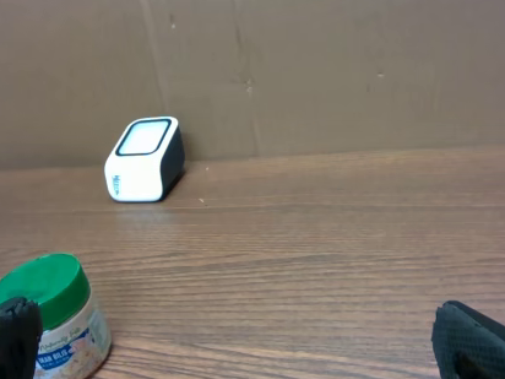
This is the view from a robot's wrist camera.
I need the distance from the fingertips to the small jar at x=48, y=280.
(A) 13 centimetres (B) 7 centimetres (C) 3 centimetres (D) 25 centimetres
(D) 25 centimetres
